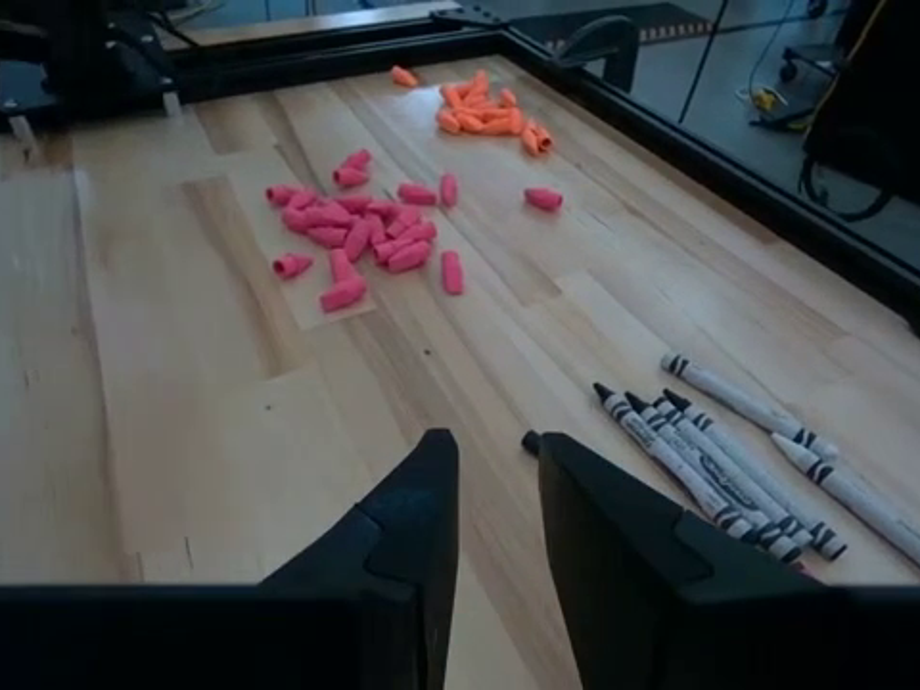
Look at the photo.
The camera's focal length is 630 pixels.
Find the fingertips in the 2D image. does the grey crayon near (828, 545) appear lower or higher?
The grey crayon near (828, 545) is lower in the 2D image.
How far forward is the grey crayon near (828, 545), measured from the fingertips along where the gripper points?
That'd be 9.0 cm.
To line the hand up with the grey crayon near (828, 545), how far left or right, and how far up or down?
Roughly 12.8 cm to the right and 9.0 cm down.
